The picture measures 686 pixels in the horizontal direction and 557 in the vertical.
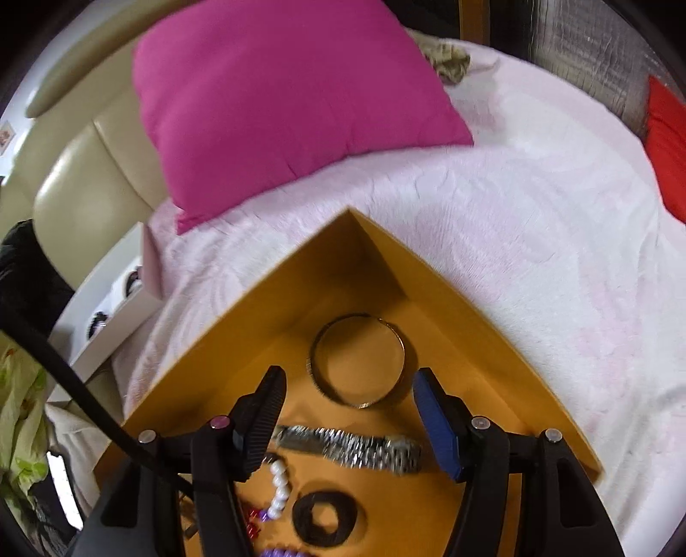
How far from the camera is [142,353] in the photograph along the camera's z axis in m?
0.23

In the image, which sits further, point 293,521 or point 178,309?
point 178,309

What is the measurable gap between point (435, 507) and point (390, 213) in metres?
0.23

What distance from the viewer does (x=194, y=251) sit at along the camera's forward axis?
25.7 centimetres

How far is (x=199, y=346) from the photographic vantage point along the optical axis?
14.2cm

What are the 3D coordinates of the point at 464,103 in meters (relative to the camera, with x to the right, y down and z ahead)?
(0.182, -0.308, 0.293)

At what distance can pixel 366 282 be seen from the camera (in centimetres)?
18.6

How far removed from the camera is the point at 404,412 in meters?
0.15

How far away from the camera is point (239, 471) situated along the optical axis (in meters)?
0.06

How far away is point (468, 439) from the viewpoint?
0.07 metres

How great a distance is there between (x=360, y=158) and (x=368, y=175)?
0.04m

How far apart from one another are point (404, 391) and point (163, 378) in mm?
156

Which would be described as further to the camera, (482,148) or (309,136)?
(482,148)

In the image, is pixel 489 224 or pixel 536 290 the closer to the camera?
pixel 536 290

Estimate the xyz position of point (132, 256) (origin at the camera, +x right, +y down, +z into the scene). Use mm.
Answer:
(-309, -65, 282)

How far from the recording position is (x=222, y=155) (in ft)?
0.70

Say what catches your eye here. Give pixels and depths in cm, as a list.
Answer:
- pink blanket (536,240): 18.3 cm

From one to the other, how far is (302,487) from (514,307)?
19.3 centimetres
